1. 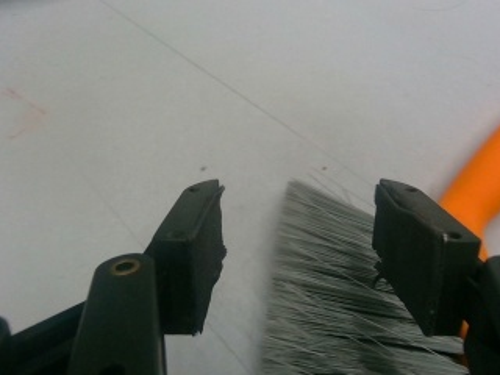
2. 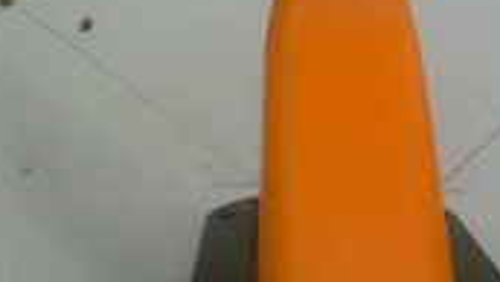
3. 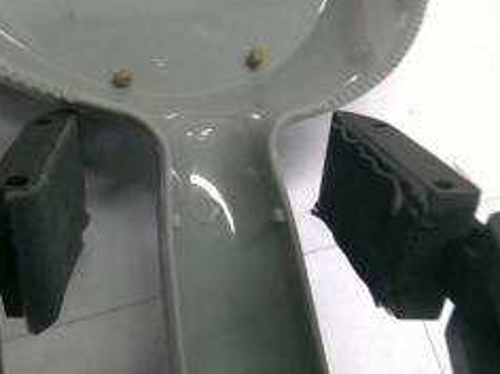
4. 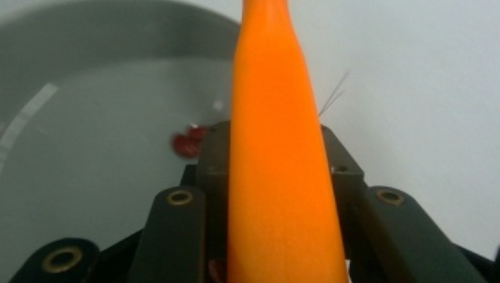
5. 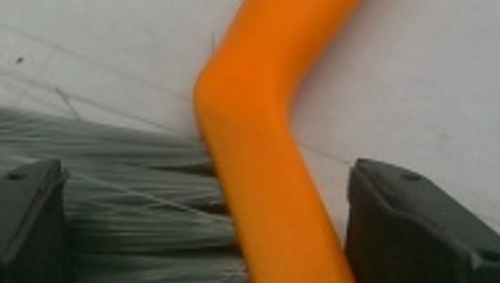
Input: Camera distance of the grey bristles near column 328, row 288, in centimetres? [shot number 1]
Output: 13 cm
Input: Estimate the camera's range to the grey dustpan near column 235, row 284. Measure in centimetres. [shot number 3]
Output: 8 cm
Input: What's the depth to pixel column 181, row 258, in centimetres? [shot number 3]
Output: 8 cm
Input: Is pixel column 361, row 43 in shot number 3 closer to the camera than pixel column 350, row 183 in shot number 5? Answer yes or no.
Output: No
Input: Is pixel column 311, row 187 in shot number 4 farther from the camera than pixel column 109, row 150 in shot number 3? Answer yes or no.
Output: No
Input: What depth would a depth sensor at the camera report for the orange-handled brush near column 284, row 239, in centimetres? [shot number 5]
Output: 9 cm
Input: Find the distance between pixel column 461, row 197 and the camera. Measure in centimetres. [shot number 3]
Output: 7 cm
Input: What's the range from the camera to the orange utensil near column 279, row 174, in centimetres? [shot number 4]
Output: 7 cm
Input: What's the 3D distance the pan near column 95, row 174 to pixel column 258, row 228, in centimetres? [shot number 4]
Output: 12 cm
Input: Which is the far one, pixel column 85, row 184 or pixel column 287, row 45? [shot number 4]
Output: Pixel column 85, row 184
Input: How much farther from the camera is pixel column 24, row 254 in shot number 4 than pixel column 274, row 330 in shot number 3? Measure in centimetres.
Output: 6 cm
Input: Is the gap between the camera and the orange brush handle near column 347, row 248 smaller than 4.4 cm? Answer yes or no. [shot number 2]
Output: No
